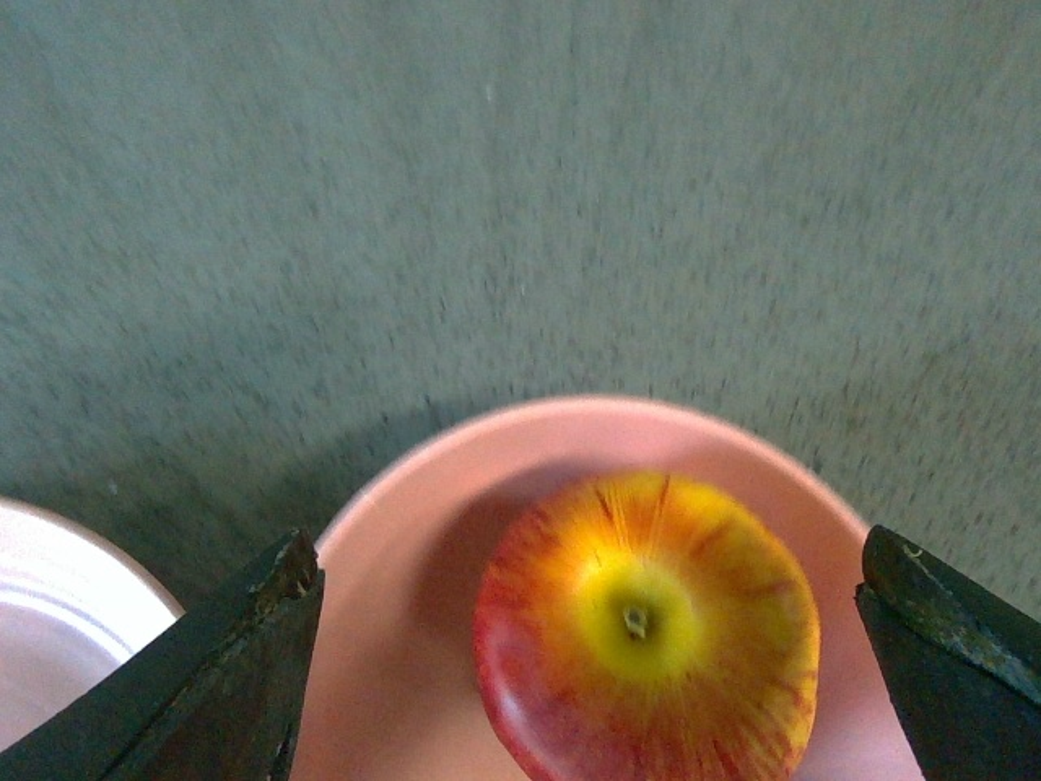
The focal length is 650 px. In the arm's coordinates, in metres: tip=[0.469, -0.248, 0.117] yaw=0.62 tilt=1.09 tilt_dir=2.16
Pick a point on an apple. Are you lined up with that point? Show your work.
Apple: pixel (648, 630)
Where the gripper would land if lowered straight down: (556, 579)
Gap right in the image ~ 0.016 m
Gap up in the image ~ -0.009 m
Image right, in the arm's axes = (cos(yaw), sin(yaw)) = (cos(0.62), sin(0.62)) = (0.814, 0.581)
Image up, in the arm's axes = (-sin(yaw), cos(yaw)) = (-0.581, 0.814)
Move = gap right * image right + gap up * image up = 0.016 * (0.814, 0.581) + (-0.009) * (-0.581, 0.814) = (0.018, 0.002) m
Goal = tip + move = (0.469, -0.248) + (0.018, 0.002) = (0.487, -0.246) m
Length of the move = sqrt(0.018**2 + 0.002**2) = 0.018 m
Lined up (within 0.02 m)? 0.018 < 0.02, so yes
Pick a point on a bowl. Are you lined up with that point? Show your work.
Bowl: pixel (405, 571)
Where the gripper would land if lowered straight down: (556, 579)
Gap right in the image ~ -0.030 m
Gap up in the image ~ 0.008 m
Image right, in the arm's axes = (cos(yaw), sin(yaw)) = (cos(0.62), sin(0.62)) = (0.814, 0.581)
Image up, in the arm's axes = (-sin(yaw), cos(yaw)) = (-0.581, 0.814)
Move = gap right * image right + gap up * image up = -0.030 * (0.814, 0.581) + 0.008 * (-0.581, 0.814) = (-0.029, -0.011) m
Goal = tip + move = (0.469, -0.248) + (-0.029, -0.011) = (0.440, -0.259) m
Length of the move = sqrt((-0.029)**2 + (-0.011)**2) = 0.031 m
Lined up (within 0.02 m)? 0.031 >= 0.02, so no
